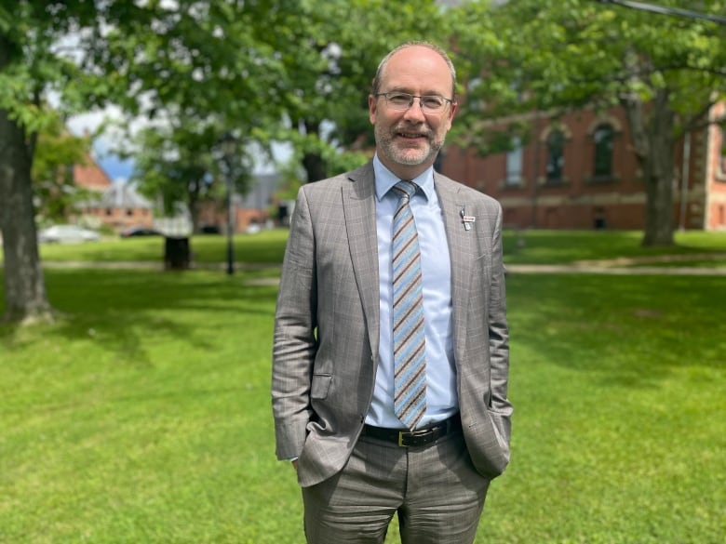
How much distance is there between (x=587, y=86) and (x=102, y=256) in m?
23.5

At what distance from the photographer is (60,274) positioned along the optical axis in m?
19.7

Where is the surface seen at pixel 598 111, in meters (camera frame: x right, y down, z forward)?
(6.73, -4.61, 17.41)

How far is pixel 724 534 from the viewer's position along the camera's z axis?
3.72 metres

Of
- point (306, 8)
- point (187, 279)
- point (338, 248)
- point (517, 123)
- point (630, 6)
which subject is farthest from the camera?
point (517, 123)

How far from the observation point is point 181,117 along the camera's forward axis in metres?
16.7

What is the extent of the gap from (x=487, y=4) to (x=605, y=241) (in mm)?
15358

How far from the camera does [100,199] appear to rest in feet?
138

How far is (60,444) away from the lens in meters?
5.22

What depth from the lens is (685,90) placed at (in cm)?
1688

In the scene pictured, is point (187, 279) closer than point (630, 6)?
No

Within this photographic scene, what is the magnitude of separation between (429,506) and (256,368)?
18.6 ft

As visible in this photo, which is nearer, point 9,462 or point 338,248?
point 338,248

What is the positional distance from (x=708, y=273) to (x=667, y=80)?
16.6 feet

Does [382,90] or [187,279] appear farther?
[187,279]

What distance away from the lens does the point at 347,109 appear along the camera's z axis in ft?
46.8

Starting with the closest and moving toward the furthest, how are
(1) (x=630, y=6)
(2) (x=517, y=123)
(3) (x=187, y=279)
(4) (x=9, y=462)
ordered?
1. (4) (x=9, y=462)
2. (1) (x=630, y=6)
3. (3) (x=187, y=279)
4. (2) (x=517, y=123)

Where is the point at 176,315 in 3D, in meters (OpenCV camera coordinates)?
(-3.48, 0.82, 11.33)

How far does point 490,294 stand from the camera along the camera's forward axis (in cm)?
220

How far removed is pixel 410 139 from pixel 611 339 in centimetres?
763

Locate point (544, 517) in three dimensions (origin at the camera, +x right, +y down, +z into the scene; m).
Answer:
(1.17, 1.59, 3.94)

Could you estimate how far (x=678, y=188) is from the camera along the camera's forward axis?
121 ft

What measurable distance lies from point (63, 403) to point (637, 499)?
17.9ft
